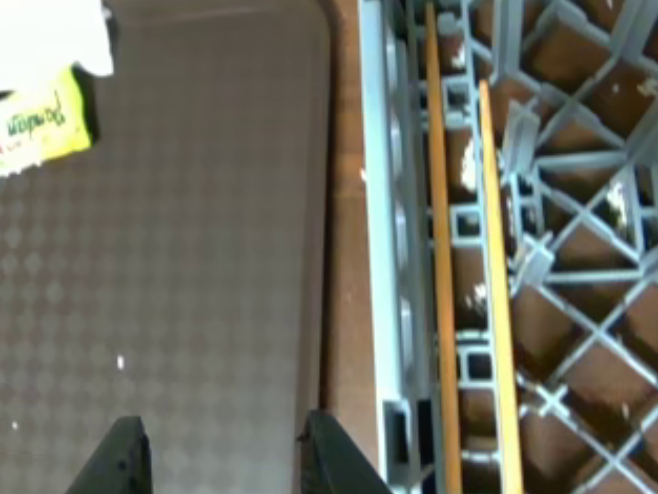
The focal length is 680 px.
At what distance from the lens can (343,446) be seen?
0.272 feet

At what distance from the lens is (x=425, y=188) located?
1.127 feet

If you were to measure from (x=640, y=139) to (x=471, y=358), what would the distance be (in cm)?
12.0

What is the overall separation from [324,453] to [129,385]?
12.55 inches

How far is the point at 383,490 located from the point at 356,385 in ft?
0.923

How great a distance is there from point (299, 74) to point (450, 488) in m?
0.228

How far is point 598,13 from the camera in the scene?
0.356 metres

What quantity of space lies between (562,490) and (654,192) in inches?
5.50

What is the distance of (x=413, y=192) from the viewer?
313mm

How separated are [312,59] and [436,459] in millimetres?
219

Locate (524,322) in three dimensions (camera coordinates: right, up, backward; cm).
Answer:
(9.0, -3.5, -33.8)

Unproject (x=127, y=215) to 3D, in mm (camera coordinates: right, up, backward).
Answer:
(-120, 19, -394)

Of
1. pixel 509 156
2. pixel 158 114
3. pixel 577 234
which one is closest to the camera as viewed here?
pixel 509 156

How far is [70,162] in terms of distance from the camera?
40.9 centimetres

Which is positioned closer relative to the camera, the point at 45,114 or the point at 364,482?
the point at 364,482

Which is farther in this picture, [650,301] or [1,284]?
[1,284]

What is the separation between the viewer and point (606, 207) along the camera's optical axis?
0.333 meters

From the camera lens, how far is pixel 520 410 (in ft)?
1.055

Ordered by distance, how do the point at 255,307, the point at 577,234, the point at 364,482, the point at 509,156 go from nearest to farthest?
the point at 364,482
the point at 509,156
the point at 577,234
the point at 255,307

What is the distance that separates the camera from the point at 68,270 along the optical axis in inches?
15.61

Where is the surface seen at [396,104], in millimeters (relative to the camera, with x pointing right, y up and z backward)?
(28, 61, -293)

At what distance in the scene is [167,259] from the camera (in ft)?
1.259

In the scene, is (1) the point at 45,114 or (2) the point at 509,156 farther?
(1) the point at 45,114
